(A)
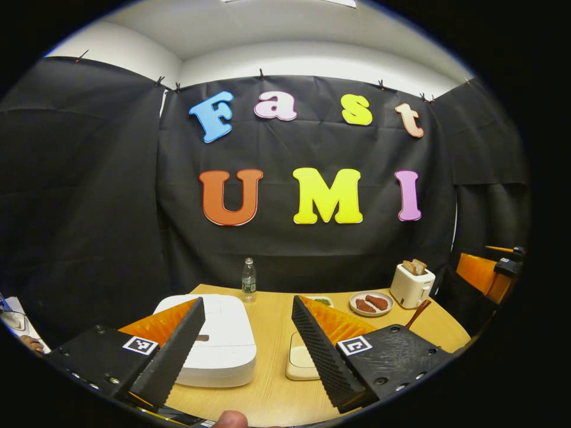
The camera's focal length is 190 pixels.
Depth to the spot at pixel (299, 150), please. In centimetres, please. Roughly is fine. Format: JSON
{"value_cm": 85}

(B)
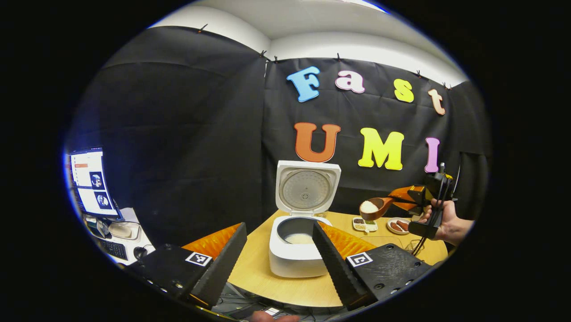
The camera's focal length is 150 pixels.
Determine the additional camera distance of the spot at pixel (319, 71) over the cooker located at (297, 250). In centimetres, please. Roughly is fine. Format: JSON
{"value_cm": 57}

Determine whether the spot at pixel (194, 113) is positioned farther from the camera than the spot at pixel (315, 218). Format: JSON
{"value": true}

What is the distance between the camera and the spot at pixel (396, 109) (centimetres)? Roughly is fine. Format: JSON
{"value_cm": 70}

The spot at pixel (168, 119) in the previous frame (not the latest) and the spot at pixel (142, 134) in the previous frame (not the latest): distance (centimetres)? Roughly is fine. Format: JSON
{"value_cm": 21}

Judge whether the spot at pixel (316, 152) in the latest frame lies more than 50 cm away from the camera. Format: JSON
{"value": true}

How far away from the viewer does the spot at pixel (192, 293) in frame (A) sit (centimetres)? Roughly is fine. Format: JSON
{"value_cm": 66}

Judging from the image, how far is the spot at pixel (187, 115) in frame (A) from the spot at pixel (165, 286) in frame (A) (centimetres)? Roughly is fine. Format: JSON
{"value_cm": 108}

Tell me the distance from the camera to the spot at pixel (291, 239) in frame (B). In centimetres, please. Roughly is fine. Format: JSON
{"value_cm": 47}

